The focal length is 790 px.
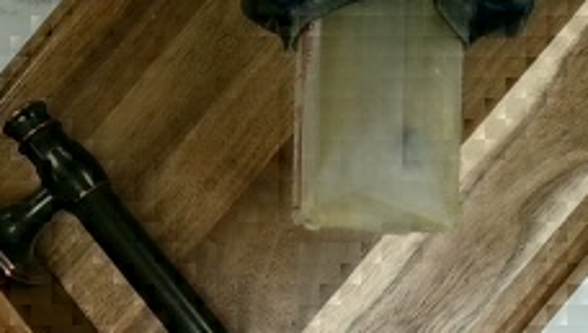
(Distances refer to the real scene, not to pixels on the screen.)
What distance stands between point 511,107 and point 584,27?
2.27 inches

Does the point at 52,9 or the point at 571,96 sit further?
the point at 52,9

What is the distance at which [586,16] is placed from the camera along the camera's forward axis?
44.5cm

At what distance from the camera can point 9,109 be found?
1.464 feet

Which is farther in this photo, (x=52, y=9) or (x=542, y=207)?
(x=52, y=9)

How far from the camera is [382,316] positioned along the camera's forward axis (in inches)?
16.60

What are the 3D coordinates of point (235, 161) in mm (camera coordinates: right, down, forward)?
(-32, -3, 439)

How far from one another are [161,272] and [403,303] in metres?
0.135

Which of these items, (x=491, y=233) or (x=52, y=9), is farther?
(x=52, y=9)

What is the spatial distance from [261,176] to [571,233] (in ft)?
0.534

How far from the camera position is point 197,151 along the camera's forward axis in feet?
1.444

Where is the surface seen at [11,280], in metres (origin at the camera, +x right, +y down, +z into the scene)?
(-0.129, 0.052, 0.352)

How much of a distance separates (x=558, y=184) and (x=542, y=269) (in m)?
0.045

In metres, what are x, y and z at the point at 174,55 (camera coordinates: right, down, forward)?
(-0.068, -0.063, 0.450)

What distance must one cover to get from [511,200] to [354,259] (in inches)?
3.43

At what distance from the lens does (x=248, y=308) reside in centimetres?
42.4

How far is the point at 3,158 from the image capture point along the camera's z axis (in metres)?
0.440

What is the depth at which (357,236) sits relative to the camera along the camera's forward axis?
429mm

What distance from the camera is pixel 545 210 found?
42.8 centimetres

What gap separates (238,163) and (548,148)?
0.535 feet

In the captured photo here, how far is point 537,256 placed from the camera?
1.392 ft
